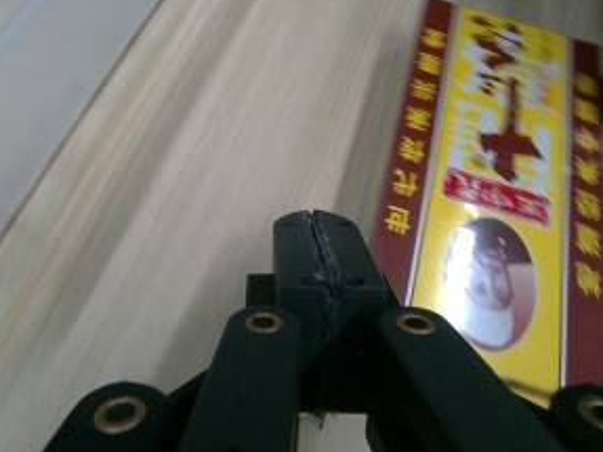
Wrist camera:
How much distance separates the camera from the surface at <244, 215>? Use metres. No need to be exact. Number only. 0.13
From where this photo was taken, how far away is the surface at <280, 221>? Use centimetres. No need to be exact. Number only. 10
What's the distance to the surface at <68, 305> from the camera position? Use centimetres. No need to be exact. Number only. 11
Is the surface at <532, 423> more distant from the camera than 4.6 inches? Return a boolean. false
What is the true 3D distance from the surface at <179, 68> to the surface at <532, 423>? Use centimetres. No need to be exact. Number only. 14
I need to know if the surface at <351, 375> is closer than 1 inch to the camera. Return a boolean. false
